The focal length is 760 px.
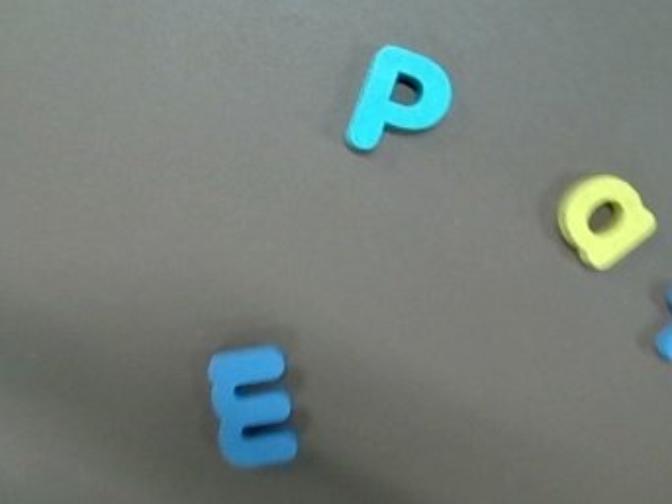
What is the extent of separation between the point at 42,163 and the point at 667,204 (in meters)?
0.20

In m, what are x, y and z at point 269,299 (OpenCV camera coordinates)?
(-0.021, 0.015, 0.237)

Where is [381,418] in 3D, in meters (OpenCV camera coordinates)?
(0.014, 0.054, 0.247)

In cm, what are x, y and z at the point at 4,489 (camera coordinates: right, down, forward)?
(-10.7, 7.7, 23.6)

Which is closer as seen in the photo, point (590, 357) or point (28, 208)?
point (28, 208)

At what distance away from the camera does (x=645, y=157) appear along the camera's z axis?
0.804 feet

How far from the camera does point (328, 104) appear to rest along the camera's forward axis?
231mm

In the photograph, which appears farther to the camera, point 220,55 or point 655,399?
point 655,399

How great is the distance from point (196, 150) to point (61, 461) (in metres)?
0.11

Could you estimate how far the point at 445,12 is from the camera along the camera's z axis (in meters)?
0.23

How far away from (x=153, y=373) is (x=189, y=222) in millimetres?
49

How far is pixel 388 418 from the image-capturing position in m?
0.25

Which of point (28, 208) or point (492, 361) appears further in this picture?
point (492, 361)

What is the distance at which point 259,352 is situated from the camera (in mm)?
235

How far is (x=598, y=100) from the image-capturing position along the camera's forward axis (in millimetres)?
241

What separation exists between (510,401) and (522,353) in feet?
0.05

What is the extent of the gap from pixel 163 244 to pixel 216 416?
58 mm

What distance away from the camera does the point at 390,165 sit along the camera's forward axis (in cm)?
23.6

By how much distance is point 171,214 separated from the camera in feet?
0.76

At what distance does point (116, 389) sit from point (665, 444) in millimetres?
181

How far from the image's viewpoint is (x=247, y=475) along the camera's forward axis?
0.24m
